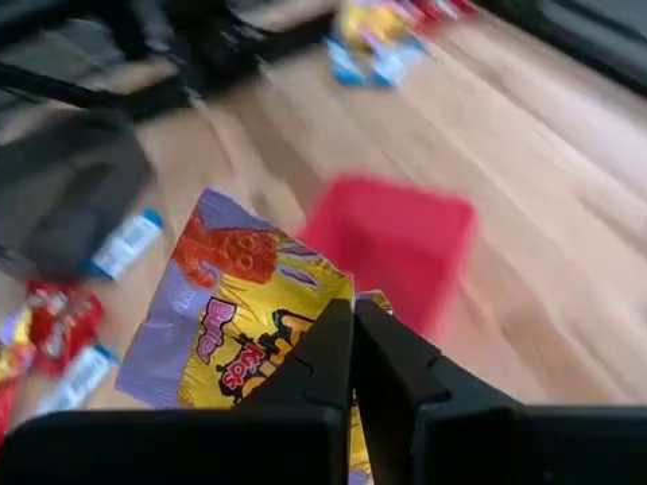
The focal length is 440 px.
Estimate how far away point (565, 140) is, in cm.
43.5
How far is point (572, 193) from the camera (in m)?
0.396
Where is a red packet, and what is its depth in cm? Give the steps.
Position in the image: (68, 309)
Edges: (31, 329), (97, 325)
Apparent span = √((97 − 31)² + (329 − 325)²) = 66 px
Actual span ≈ 6.4 cm
Depth = focal length × actual span / apparent span = 440 × 6.4 / 66 = 42.7 cm
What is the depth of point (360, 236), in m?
0.410
